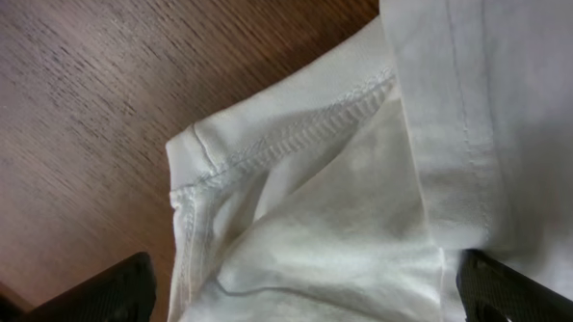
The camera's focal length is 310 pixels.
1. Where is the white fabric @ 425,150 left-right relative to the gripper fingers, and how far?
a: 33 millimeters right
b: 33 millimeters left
a
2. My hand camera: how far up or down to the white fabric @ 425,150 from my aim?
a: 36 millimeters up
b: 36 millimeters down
a
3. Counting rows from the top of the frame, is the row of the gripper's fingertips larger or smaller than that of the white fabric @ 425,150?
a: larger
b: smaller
a
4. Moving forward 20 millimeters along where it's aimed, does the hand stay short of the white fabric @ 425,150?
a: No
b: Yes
a
